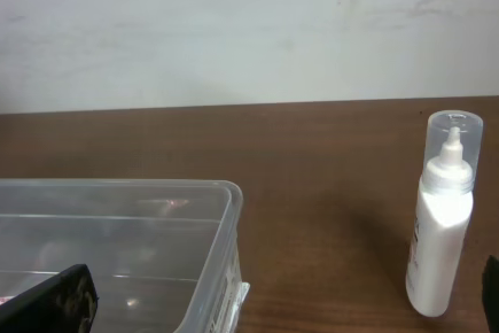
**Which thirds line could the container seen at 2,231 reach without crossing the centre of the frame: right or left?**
left

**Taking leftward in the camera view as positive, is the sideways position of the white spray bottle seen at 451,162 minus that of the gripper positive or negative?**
negative

